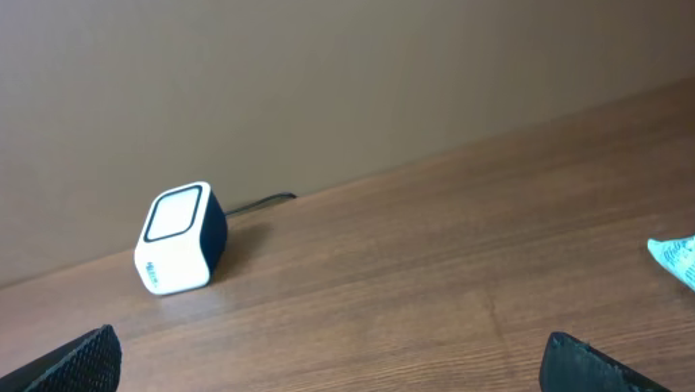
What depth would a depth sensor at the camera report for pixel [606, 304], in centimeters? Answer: 31.8 cm
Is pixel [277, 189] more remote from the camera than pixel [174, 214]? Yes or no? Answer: yes
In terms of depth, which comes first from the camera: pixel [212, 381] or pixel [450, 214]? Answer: pixel [212, 381]
